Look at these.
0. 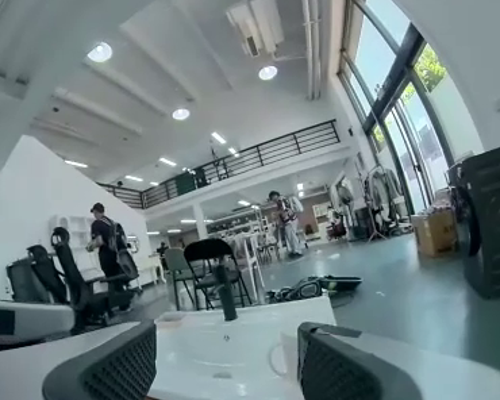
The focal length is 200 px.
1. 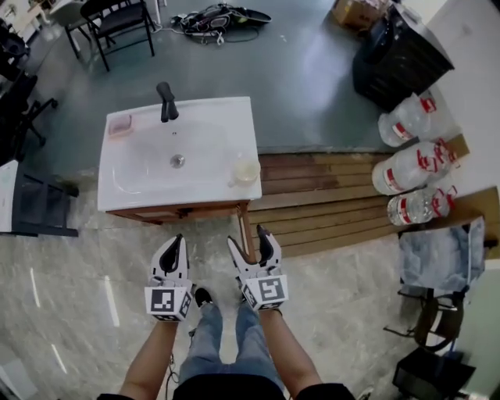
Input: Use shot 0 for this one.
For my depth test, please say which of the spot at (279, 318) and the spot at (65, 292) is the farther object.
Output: The spot at (65, 292).
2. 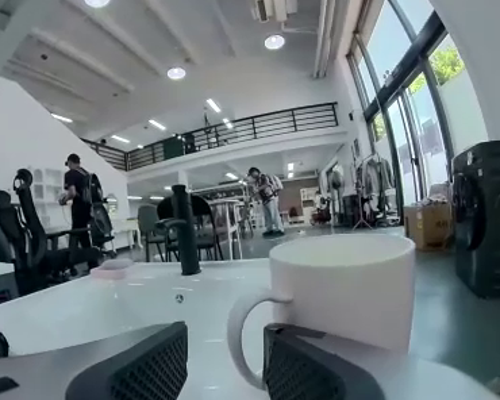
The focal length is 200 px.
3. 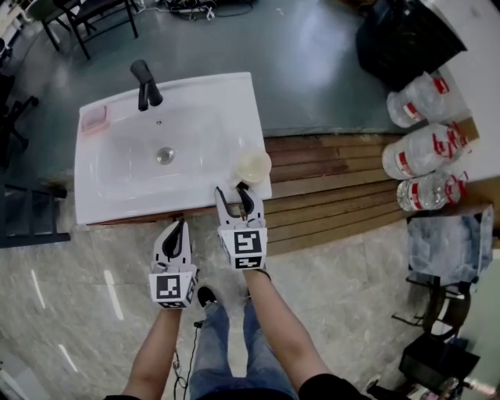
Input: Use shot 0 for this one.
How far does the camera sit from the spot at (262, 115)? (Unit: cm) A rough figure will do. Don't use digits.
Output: Six hundred forty-two centimetres.
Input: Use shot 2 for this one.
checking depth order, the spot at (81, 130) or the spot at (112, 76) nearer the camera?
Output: The spot at (112, 76).
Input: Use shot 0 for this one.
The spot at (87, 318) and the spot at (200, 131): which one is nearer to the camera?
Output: The spot at (87, 318).
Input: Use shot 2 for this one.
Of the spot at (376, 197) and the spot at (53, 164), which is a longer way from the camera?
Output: The spot at (376, 197).
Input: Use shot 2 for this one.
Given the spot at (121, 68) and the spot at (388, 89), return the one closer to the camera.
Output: The spot at (388, 89).
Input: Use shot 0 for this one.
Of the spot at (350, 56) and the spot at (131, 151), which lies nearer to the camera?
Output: The spot at (350, 56).
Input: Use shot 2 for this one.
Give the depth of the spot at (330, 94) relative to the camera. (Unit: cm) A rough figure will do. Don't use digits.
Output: Five hundred seventy-two centimetres.
